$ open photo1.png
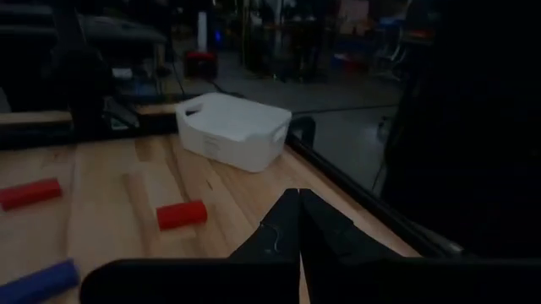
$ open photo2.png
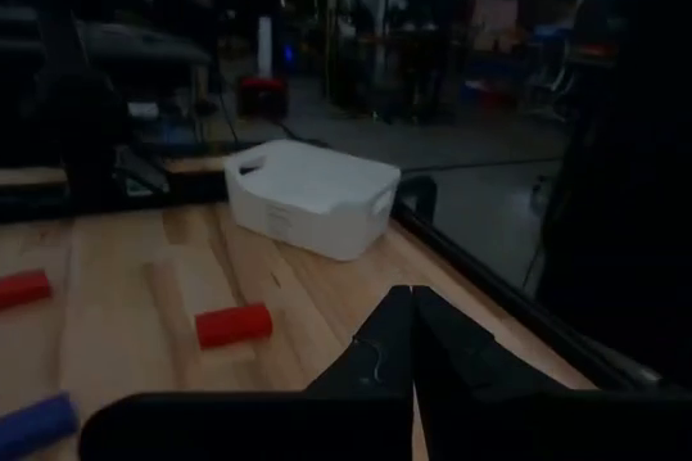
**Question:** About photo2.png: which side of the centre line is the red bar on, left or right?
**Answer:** Left

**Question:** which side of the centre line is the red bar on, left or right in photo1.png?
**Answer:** Left

